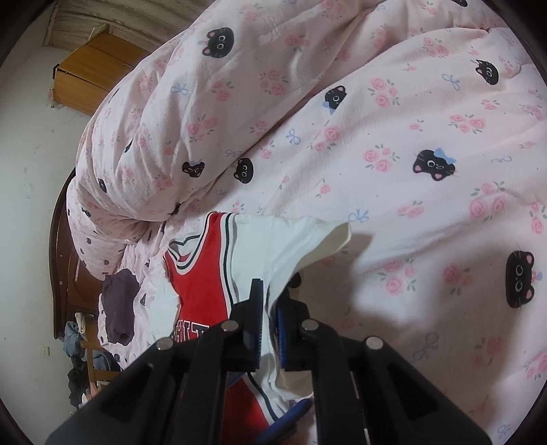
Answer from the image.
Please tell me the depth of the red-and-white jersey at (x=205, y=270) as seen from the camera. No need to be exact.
238 millimeters
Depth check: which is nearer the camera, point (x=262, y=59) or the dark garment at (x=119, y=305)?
point (x=262, y=59)
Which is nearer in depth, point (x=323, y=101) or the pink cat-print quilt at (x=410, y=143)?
the pink cat-print quilt at (x=410, y=143)
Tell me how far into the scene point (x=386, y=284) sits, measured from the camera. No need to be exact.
114 millimeters
